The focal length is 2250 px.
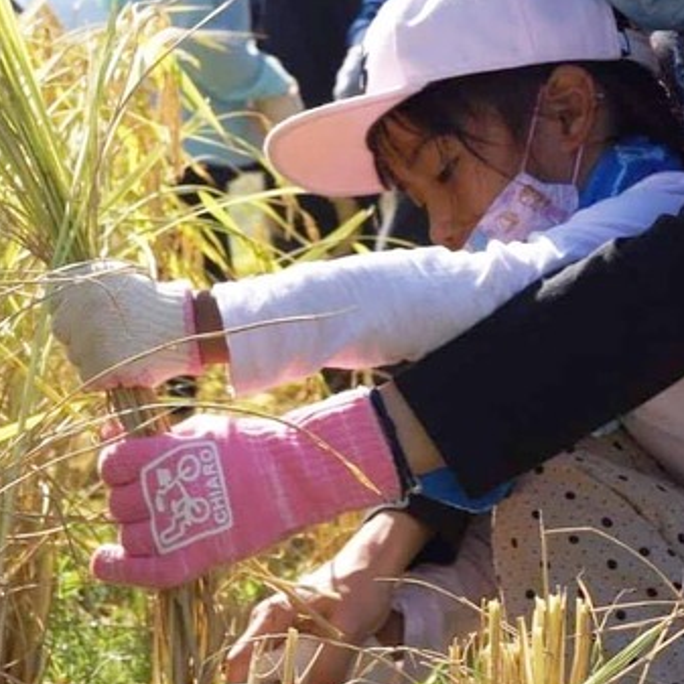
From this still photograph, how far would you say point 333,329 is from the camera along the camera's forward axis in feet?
6.53

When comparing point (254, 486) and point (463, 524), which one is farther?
point (463, 524)

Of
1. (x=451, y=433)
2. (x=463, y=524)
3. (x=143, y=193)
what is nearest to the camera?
(x=451, y=433)

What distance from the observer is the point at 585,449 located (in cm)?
209

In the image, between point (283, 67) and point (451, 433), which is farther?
point (283, 67)

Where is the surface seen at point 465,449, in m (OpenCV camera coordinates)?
(0.11, 0.09, 1.96)

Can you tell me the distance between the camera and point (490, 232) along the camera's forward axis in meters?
2.23

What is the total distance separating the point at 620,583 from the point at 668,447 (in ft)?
0.62

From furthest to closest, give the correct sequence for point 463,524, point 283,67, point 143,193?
point 283,67 → point 143,193 → point 463,524

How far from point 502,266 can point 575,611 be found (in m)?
0.32

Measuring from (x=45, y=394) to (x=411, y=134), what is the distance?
0.46 meters

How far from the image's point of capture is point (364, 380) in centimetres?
330

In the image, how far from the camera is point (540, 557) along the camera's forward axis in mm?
2049

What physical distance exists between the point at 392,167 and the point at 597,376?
0.49 metres

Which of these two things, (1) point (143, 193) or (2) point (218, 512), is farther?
(1) point (143, 193)

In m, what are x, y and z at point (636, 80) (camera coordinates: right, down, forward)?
(0.30, -0.27, 2.29)

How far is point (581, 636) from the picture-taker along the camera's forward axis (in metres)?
1.74

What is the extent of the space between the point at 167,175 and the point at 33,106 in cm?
83

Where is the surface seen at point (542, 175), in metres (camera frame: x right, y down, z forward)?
(0.20, -0.17, 2.26)

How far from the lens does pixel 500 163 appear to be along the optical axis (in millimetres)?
2249

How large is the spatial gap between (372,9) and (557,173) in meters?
1.30

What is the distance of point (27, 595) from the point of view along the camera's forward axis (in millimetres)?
2385

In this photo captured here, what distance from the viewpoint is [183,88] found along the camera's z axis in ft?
9.71
